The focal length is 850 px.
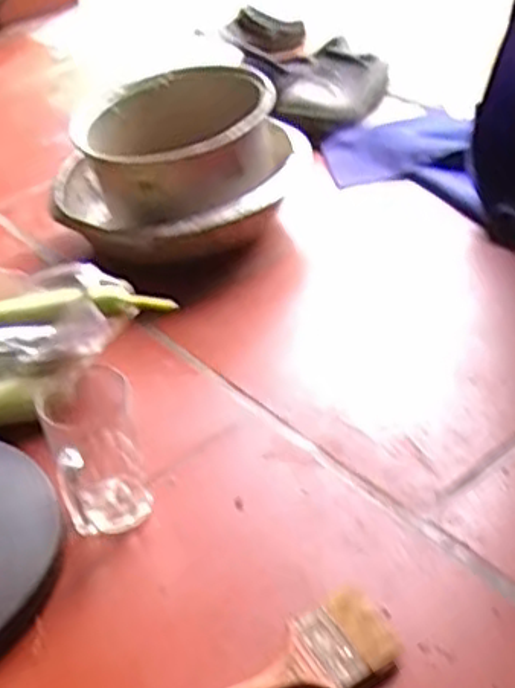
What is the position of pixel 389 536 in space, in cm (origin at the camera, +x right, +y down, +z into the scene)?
(10.9, 15.8, 69.0)

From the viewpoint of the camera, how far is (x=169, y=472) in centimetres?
77.5

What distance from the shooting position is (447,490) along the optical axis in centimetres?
72.8

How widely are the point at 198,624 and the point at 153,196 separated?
55.2 centimetres

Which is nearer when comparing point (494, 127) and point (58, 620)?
point (58, 620)

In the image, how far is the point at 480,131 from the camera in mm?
1071

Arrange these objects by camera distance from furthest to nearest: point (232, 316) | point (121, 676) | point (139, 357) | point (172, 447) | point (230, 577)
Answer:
point (232, 316) > point (139, 357) > point (172, 447) > point (230, 577) > point (121, 676)

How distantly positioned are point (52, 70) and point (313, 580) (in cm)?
134.3

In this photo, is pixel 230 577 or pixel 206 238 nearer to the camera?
pixel 230 577

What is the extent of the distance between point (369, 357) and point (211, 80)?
0.434 meters

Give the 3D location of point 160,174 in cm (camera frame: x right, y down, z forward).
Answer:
(-11.1, -19.1, 98.5)

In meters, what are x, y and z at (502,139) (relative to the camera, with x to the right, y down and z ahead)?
(0.292, -0.242, 1.049)

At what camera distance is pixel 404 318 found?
1.189m

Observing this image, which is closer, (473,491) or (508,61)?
(473,491)

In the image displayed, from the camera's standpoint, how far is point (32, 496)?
728mm

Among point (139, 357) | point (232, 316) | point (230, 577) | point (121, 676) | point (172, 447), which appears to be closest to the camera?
point (121, 676)

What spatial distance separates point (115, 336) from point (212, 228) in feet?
0.594

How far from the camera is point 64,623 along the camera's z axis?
0.642 metres

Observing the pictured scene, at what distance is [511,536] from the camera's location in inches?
26.83

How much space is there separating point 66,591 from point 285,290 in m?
0.486

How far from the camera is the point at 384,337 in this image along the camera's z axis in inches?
45.05

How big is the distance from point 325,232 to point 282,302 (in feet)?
0.439

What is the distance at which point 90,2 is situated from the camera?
1.992 metres
